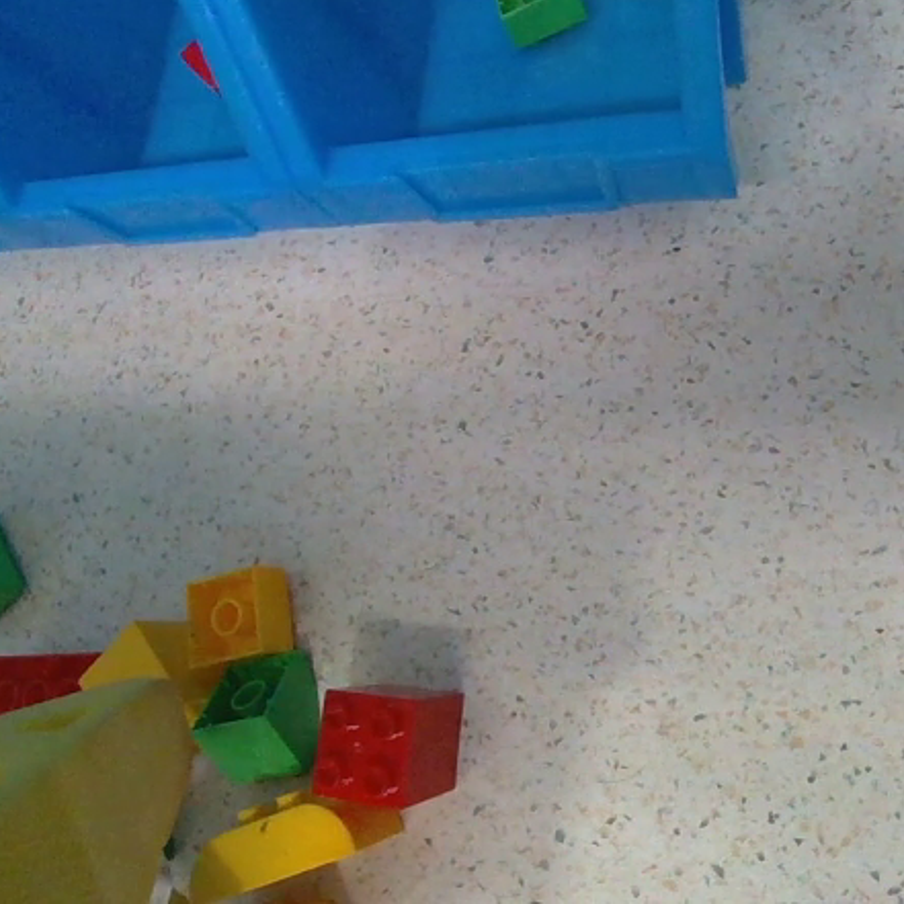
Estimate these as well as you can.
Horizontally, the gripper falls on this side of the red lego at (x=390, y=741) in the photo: right
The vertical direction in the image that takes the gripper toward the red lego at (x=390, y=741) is down.
